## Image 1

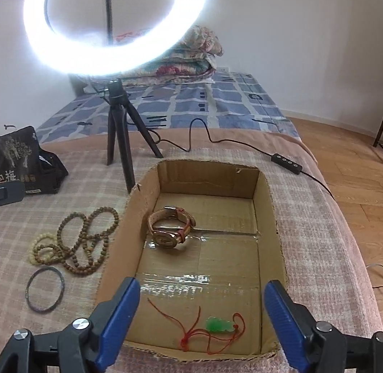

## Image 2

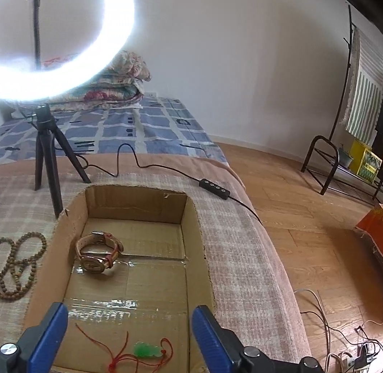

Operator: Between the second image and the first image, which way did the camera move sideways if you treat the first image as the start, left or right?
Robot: right
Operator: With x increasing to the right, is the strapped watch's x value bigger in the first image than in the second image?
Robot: yes
